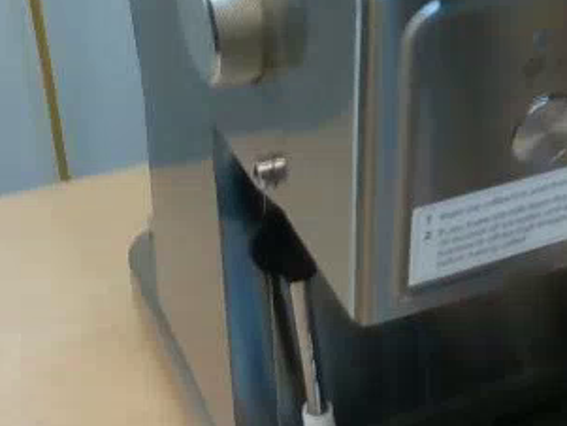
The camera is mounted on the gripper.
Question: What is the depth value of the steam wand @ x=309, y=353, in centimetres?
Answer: Approximately 43.3 cm.

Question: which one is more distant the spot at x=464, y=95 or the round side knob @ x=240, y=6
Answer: My answer is the round side knob @ x=240, y=6.

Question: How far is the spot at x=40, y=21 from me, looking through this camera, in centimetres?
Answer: Somewhere near 111.5 cm.

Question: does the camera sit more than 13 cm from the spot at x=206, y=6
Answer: Yes.

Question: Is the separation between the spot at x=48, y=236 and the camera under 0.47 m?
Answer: No.

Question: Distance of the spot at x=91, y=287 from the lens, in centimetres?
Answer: The camera is 66.0 cm from the spot at x=91, y=287.

